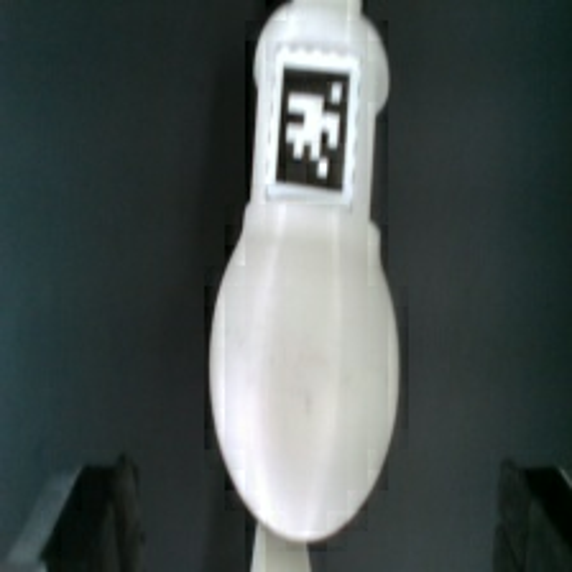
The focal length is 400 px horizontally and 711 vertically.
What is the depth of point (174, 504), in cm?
15.9
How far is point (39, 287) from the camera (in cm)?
15.5
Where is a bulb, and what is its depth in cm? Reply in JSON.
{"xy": [307, 346], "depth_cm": 10.6}
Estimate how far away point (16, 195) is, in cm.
15.4
